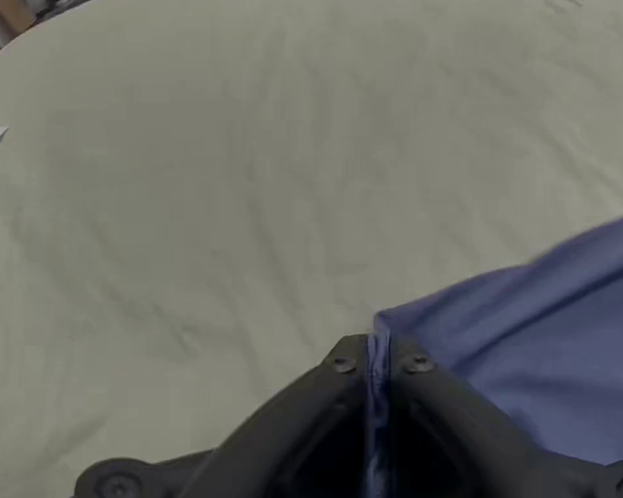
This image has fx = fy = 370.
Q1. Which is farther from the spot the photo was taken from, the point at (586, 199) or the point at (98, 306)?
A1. the point at (98, 306)

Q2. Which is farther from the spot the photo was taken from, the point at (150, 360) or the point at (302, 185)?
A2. the point at (302, 185)

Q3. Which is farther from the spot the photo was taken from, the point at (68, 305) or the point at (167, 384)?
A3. the point at (68, 305)

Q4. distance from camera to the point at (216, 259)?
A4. 0.162 meters

